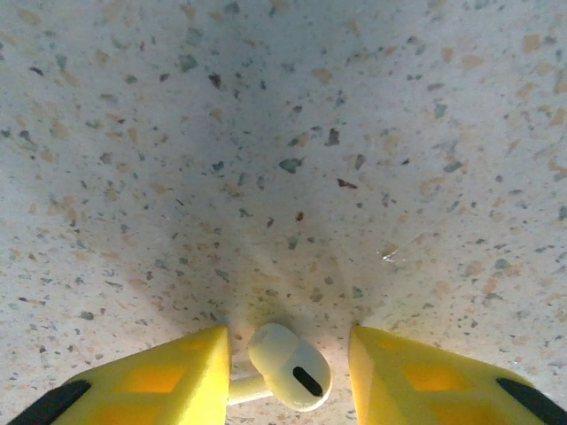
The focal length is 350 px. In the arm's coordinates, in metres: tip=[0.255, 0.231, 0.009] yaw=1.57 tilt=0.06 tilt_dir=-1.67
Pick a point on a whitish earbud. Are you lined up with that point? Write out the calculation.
Whitish earbud: at (288, 365)
Spot straight below the gripper: (290, 344)
Error right in the image ≈ 0.000 m
Error up in the image ≈ 0.001 m
Image right, in the arm's axes = (cos(yaw), sin(yaw)) = (cos(1.57), sin(1.57)) = (0.001, 1.000)
Image up, in the arm's axes = (-sin(yaw), cos(yaw)) = (-1.000, 0.001)
Move = error right * image right + error up * image up = 0.000 * (0.001, 1.000) + 0.001 * (-1.000, 0.001) = (-0.001, 0.000) m
Target = tip + move = (0.255, 0.231) + (-0.001, 0.000) = (0.254, 0.231) m
Length of the move = sqrt((-0.001)^2 + 0.000^2) = 0.001 m
Lined up (within 0.02 m)? 0.001 < 0.02, so yes
